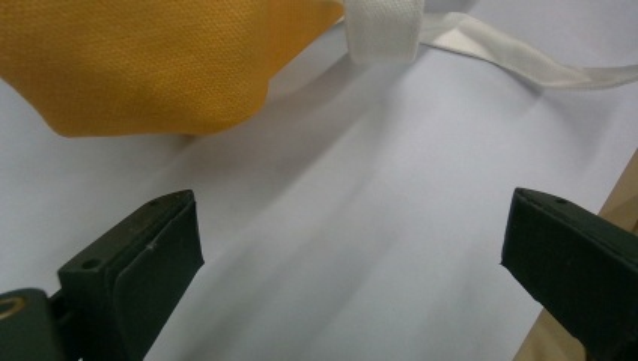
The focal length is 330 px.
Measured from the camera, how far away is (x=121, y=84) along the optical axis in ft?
0.26

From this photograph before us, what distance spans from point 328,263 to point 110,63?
0.10m

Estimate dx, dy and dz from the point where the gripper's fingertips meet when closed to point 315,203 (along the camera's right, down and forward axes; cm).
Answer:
(-1.1, 0.3, 3.0)

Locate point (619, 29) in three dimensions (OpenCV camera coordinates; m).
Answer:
(0.215, -0.109, 0.233)

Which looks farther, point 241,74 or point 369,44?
point 369,44

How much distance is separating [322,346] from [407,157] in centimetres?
9.3

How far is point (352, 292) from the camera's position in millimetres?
132

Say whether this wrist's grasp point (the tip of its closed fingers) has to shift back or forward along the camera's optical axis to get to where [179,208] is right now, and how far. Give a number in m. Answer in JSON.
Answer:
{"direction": "back", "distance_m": 0.034}

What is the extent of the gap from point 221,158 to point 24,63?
0.268 ft

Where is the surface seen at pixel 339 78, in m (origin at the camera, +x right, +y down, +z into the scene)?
(0.011, -0.054, 0.173)

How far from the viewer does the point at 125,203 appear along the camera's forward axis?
0.432 feet

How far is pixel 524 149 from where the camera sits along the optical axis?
0.573 feet

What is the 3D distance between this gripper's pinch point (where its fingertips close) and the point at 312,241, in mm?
32

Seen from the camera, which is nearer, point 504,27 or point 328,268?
point 328,268

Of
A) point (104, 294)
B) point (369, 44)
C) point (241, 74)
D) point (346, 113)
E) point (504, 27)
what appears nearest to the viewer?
point (104, 294)

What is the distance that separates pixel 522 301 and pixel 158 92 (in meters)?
0.16

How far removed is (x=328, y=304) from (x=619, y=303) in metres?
0.09

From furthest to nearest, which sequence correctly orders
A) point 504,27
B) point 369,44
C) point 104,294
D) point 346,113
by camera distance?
1. point 504,27
2. point 346,113
3. point 369,44
4. point 104,294

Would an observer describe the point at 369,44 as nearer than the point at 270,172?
Yes

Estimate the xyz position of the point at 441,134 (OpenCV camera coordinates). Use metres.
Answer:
(0.064, -0.024, 0.170)

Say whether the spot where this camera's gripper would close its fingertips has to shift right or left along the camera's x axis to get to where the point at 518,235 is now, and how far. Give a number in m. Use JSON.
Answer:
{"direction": "right", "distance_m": 0.043}

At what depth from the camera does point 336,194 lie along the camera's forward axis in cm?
14.7

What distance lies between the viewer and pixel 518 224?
0.279 ft

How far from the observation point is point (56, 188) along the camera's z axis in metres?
0.13

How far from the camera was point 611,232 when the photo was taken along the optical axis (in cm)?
6.8

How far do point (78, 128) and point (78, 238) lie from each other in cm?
6.3

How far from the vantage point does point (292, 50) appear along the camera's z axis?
0.387 ft
